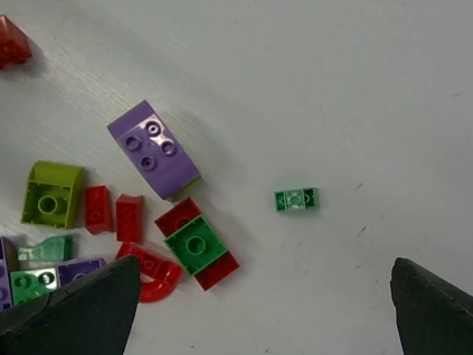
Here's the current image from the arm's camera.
In a 1x2 grid whose cells are indexed by decreasing x, which cell contains the purple brick seen at (140, 131), column 0 or column 1? Column 1.
Which way should the purple brick seen at (140, 131) be pushed to move it toward the middle of the photo, right or left? Right.
